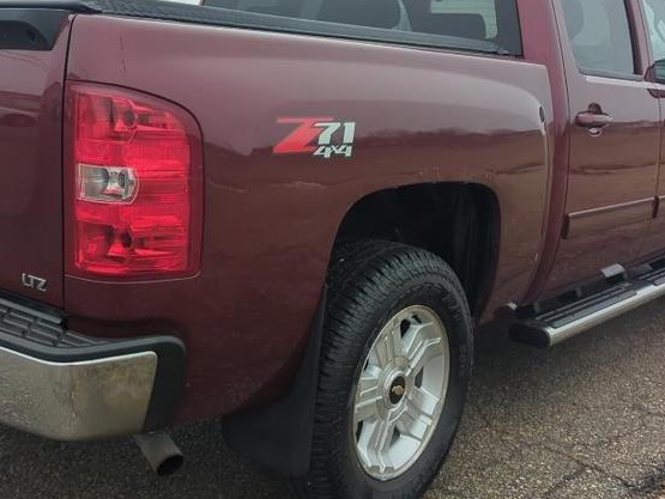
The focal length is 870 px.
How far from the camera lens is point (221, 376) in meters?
2.18

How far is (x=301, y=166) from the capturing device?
213 cm

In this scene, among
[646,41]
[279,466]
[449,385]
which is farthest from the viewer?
[646,41]

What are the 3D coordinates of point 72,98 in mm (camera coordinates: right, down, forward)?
(-556, -322, 1817)

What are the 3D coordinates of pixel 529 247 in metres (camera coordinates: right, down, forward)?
(0.70, -0.01, 3.18)

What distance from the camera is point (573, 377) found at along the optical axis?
4.09 meters

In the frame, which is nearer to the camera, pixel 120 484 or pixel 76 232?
pixel 76 232

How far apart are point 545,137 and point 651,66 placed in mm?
1211

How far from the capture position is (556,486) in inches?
119

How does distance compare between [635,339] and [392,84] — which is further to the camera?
[635,339]

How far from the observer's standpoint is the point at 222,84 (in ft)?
6.46

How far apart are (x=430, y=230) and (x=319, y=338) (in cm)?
89

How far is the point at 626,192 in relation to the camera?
3736 mm

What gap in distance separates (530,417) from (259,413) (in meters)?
1.53

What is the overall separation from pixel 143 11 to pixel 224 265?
2.02 feet

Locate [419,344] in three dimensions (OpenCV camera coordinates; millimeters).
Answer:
(272, 295, 2789)

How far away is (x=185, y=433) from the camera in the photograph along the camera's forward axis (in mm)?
3234

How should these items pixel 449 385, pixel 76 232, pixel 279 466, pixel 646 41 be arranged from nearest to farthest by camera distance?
pixel 76 232
pixel 279 466
pixel 449 385
pixel 646 41

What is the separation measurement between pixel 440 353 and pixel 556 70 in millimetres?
1156

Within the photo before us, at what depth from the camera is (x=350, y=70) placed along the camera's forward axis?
2321mm

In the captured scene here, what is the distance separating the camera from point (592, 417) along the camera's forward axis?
11.9 feet

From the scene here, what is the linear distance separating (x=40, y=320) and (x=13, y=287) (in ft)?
0.40

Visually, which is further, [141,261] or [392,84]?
[392,84]
